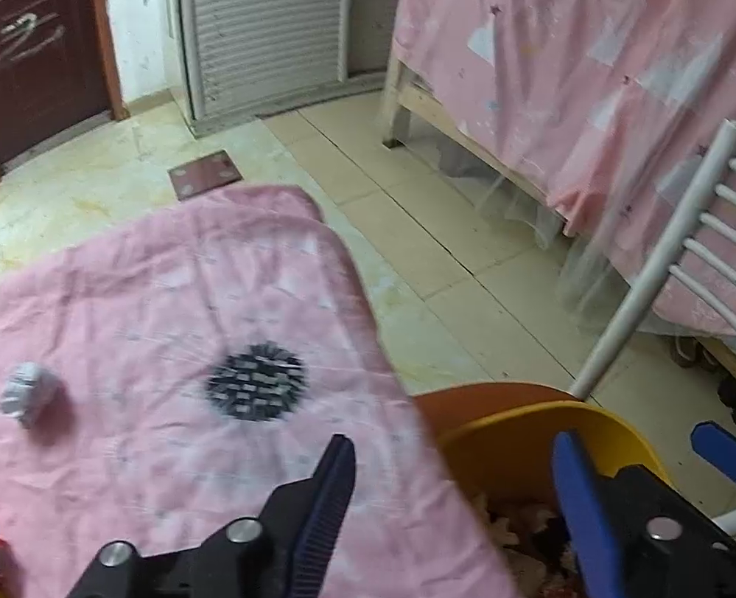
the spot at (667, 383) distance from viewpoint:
106.7cm
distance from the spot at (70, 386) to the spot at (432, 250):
125.1cm
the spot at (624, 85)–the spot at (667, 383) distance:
83.2cm
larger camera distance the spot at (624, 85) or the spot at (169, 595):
the spot at (624, 85)
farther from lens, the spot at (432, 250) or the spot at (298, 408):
the spot at (432, 250)
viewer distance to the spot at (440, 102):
142.9cm
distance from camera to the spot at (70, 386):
22.0cm
